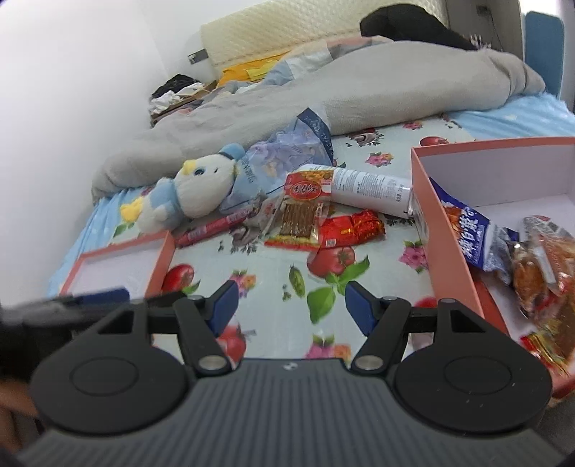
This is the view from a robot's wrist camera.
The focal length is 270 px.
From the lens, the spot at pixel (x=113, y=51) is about 125.5 centimetres away.
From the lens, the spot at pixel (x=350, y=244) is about 37.7 centimetres away.
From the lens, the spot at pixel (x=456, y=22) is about 127.5 centimetres away.
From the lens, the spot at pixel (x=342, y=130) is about 62.3 centimetres away.
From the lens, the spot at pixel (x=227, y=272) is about 40.7 centimetres away.
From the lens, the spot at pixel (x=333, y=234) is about 40.1 centimetres away.
